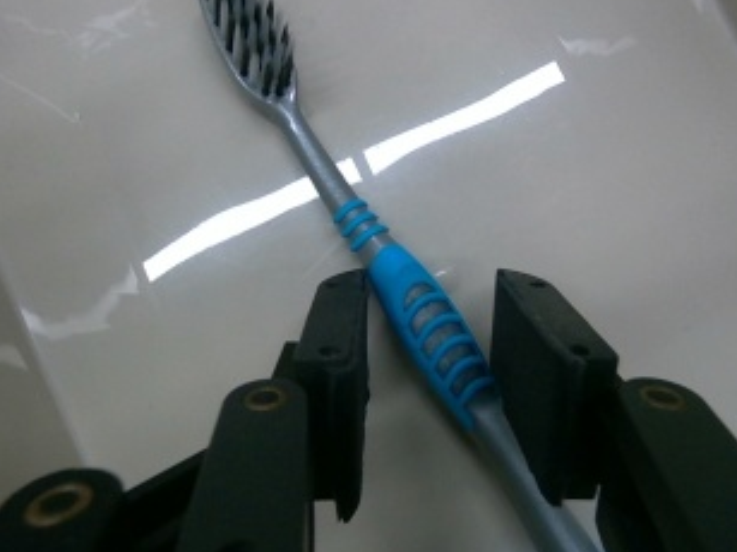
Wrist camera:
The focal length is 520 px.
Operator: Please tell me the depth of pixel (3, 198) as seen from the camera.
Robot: 12 cm
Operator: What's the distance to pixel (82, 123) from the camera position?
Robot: 12 cm
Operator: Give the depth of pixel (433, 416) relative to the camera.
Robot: 11 cm
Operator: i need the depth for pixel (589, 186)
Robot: 12 cm
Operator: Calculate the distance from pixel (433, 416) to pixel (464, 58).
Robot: 8 cm
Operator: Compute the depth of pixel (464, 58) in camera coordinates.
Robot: 12 cm
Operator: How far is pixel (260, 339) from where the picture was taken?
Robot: 11 cm
